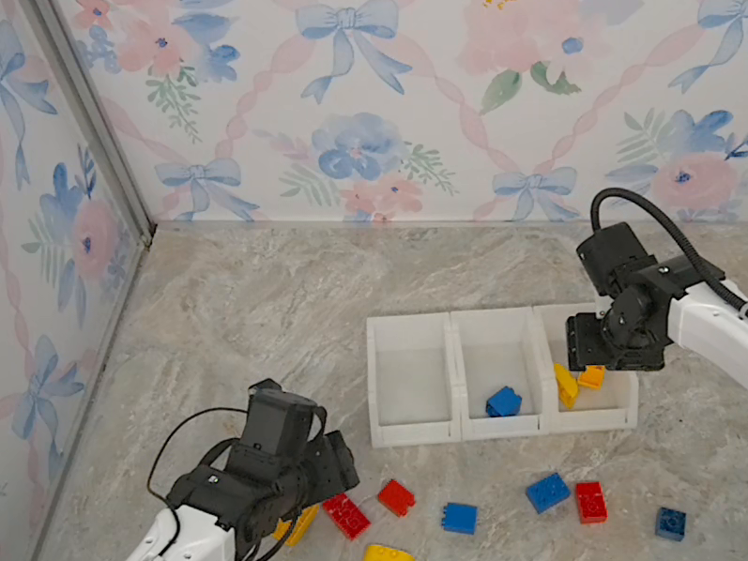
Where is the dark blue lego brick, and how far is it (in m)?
(671, 524), 0.879 m
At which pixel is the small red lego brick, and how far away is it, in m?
(397, 497), 0.918 m
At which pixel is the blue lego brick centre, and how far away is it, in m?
(456, 518), 0.908 m
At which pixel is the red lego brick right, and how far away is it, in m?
(592, 510), 0.897 m
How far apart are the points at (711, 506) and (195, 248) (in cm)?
90.4
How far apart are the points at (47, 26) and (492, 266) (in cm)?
73.0
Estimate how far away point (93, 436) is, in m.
0.981
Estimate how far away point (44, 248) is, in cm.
97.8
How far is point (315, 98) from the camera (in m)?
1.074
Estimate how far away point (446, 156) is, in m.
1.159
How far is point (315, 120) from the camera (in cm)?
110.3
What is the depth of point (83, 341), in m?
1.088
